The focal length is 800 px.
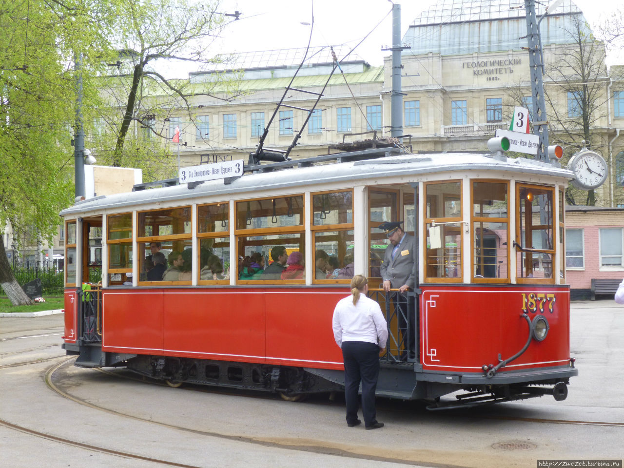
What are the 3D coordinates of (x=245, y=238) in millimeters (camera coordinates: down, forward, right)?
(52, 9898, -828)

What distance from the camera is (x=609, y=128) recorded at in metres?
51.6

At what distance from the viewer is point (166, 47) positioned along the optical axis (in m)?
26.2

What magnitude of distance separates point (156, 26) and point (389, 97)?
33136 millimetres

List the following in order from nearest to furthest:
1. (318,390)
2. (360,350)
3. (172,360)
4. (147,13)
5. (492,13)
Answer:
(360,350) < (318,390) < (172,360) < (147,13) < (492,13)

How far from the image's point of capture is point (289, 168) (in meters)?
10.9

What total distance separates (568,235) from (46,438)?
2834 centimetres

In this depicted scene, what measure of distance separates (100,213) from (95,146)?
647 inches

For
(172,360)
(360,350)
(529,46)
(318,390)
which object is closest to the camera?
(360,350)

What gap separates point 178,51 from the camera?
86.1ft

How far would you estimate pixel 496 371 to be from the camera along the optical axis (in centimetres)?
777

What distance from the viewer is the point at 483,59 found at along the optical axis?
181 feet

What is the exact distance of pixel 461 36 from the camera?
192 ft

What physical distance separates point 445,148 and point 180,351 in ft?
148

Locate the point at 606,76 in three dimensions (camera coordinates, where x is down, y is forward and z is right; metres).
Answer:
(-9.26, 46.88, 17.36)

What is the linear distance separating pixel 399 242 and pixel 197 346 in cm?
334

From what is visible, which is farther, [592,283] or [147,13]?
[592,283]

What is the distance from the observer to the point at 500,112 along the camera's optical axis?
5288 centimetres

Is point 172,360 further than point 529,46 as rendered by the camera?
No

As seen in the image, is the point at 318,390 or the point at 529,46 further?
the point at 529,46

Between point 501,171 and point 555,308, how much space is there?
62.0 inches

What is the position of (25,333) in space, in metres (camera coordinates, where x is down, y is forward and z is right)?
(2.51, 20.17, -7.27)

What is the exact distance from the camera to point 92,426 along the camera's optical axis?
26.8 feet
